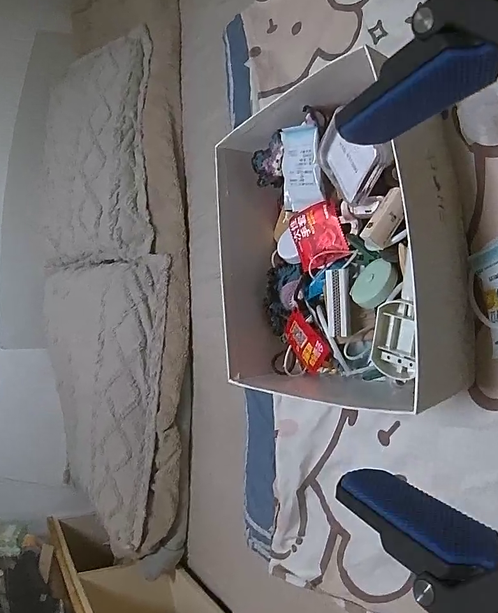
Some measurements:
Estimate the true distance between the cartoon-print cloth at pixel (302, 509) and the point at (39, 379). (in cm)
89.7 cm.

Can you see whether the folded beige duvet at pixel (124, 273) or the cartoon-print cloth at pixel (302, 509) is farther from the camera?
The folded beige duvet.

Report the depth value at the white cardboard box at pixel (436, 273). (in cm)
27.9 cm.

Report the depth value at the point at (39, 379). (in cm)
104.3 cm.

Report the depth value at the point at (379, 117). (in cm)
9.1 cm.

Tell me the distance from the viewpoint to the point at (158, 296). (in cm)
83.5 cm.

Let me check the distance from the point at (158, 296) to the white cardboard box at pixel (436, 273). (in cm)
65.2 cm.

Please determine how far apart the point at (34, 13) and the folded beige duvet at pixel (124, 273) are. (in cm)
118.8 cm.

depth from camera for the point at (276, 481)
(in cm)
51.9 cm.

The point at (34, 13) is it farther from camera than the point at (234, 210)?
Yes.

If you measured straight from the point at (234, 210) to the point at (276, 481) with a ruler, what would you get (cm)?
37.6 cm.

